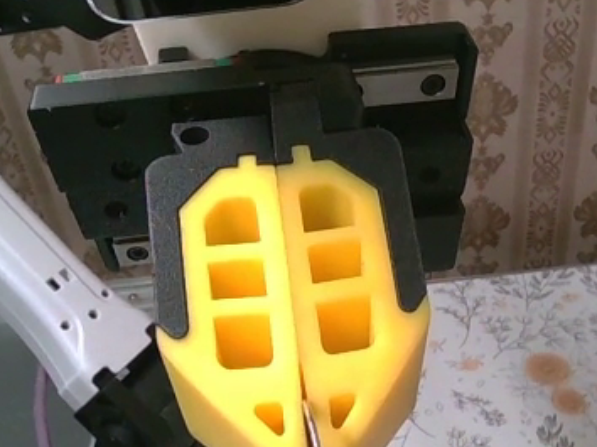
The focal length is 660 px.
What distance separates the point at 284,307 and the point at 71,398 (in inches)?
12.94

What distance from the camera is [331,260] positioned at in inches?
4.98

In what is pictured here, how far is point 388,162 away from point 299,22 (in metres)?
0.044

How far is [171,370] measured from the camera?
0.119m

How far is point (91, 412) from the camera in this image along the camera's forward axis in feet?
1.312

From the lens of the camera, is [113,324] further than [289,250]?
Yes

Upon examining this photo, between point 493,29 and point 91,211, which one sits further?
point 493,29

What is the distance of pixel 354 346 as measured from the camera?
126mm

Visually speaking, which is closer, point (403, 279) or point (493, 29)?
point (403, 279)

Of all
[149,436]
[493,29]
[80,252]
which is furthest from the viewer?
[80,252]

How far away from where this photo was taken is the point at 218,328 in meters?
0.119

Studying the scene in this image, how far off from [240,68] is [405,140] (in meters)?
0.045

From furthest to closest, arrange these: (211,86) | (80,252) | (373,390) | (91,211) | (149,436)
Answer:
1. (80,252)
2. (149,436)
3. (91,211)
4. (211,86)
5. (373,390)

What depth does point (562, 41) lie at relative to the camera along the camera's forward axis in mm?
643

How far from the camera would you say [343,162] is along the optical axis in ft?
0.435

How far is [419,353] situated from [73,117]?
0.088m

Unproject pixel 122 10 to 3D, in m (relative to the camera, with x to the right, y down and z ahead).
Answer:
(-0.030, -0.036, 0.115)

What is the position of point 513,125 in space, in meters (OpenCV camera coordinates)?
(0.223, -0.100, 0.686)

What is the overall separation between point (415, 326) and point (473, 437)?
436mm

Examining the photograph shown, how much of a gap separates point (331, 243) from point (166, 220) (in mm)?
32

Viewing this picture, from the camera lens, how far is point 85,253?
749 millimetres

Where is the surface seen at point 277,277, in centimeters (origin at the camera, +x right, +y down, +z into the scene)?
(-0.4, 1.0, 12.2)

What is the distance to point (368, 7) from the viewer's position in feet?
2.051
